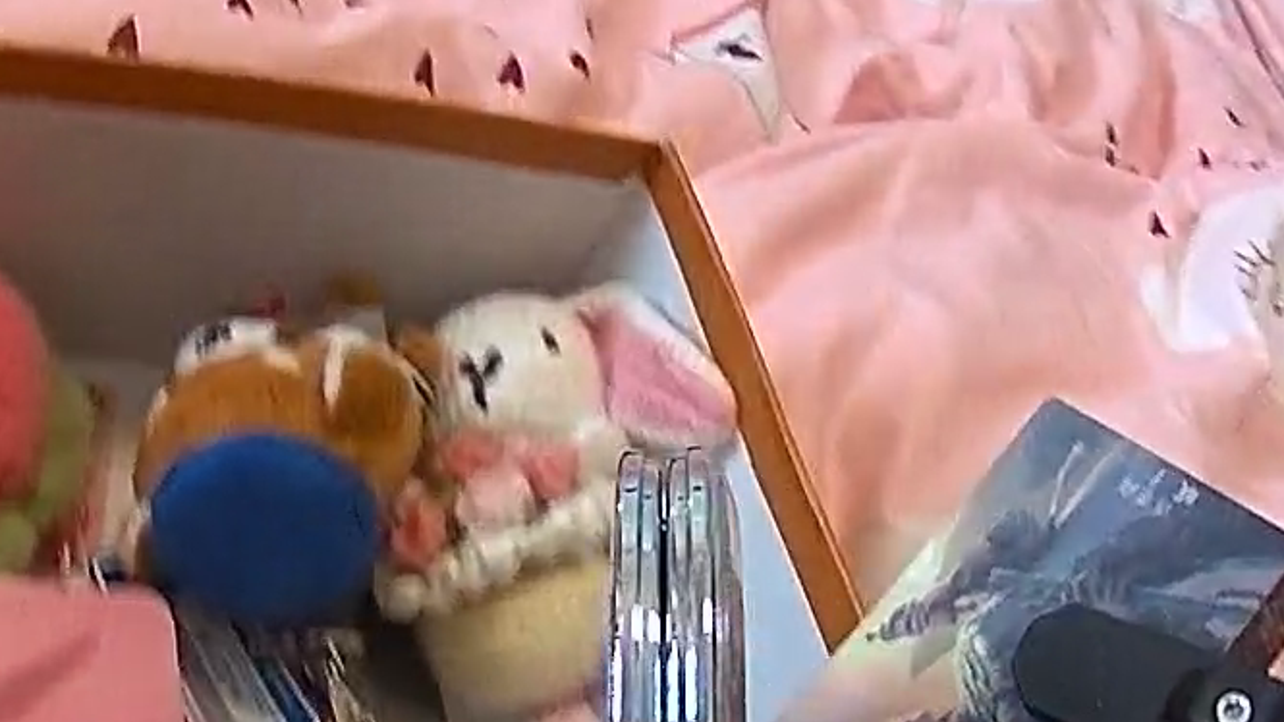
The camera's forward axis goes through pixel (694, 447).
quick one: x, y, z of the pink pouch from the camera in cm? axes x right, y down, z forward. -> (-13.5, 5.5, 26.3)
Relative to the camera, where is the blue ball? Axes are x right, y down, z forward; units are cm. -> (-8.7, 2.0, 29.4)
